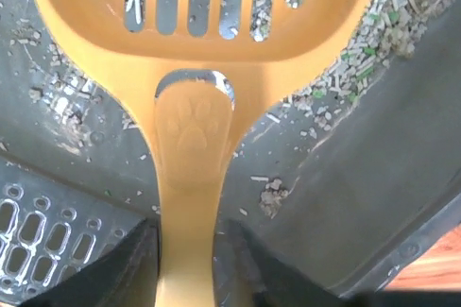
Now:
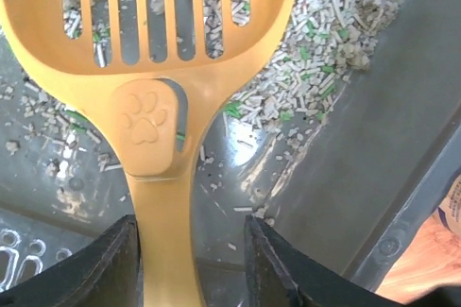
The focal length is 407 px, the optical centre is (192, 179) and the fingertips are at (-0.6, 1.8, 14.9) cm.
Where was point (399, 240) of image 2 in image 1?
[420, 245]
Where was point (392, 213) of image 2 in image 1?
[420, 222]
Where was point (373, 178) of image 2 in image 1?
[400, 174]
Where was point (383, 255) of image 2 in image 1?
[401, 257]
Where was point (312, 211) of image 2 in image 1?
[328, 190]
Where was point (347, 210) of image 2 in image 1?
[366, 199]
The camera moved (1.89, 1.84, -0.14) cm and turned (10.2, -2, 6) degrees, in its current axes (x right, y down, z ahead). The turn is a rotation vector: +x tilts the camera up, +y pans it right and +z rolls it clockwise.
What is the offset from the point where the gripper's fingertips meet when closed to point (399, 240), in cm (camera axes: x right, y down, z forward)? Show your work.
In image 1: (420, 245)
Lens distortion: small
Corrected for the turn = (420, 245) rotated by (-10.2, 2, -6) degrees = (459, 297)
Parallax in x = 459 - 399 = 60 px
Pixels from centre = 459 - 192 = 267 px
Depth = (focal length * move right - pixels from centre * move ahead) / parallax = (407 * 1.89 - 267 * (-0.14)) / 60 = (769.23 - (-37.38)) / 60 = 806.61 / 60 = 13.4 cm
Right of the camera = (x - centre x) * depth / focal length = (399 - 192) * 13.4 / 407 = 6.8 cm
Down from the camera = (y - centre y) * depth / focal length = (240 - 179) * 13.4 / 407 = 2.0 cm
From the fingertips = (right, down, depth) - fingertips = (6.8, 2.0, 13.4) - (-0.6, 1.8, 14.9) = (7.4, 0.2, -1.5) cm
Between the fingers? no
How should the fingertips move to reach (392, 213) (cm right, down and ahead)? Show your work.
In image 1: (420, 222)
Lens distortion: small
Corrected for the turn = (420, 222) rotated by (-10.2, 2, -6) degrees = (454, 272)
Parallax in x = 454 - 392 = 62 px
Pixels from centre = 454 - 192 = 262 px
Depth = (focal length * move right - pixels from centre * move ahead) / parallax = (407 * 1.89 - 262 * (-0.14)) / 62 = (769.23 - (-36.68)) / 62 = 805.91 / 62 = 13.0 cm
Right of the camera = (x - centre x) * depth / focal length = (392 - 192) * 13.0 / 407 = 6.4 cm
Down from the camera = (y - centre y) * depth / focal length = (213 - 179) * 13.0 / 407 = 1.1 cm
From the fingertips = (right, down, depth) - fingertips = (6.4, 1.1, 13.0) - (-0.6, 1.8, 14.9) = (7.0, -0.7, -1.9) cm
Between the fingers? no
